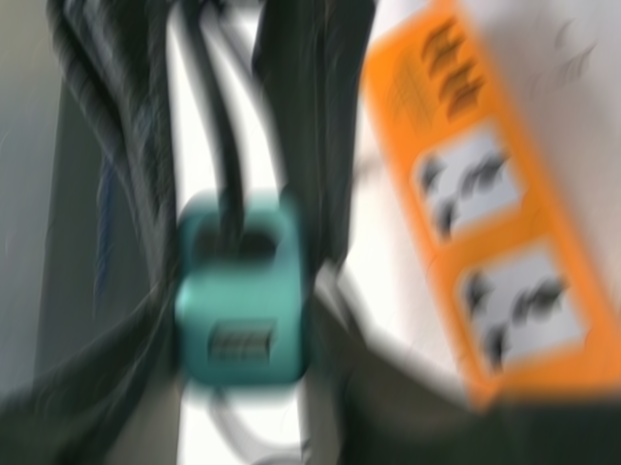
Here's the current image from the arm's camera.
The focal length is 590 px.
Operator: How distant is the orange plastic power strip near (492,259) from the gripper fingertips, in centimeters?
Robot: 10.1 cm.
